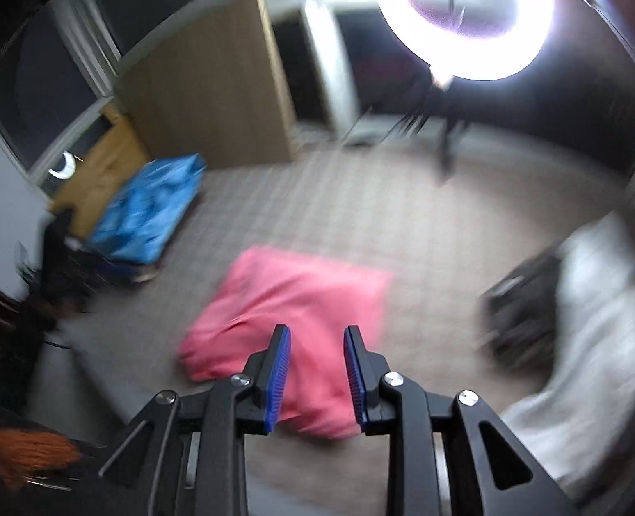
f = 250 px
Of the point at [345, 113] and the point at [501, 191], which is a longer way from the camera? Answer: point at [345, 113]
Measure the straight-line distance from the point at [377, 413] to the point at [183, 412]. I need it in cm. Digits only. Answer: 6.0
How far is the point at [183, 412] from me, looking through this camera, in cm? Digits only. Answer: 5.9
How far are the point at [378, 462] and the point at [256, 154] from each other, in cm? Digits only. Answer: 63.7
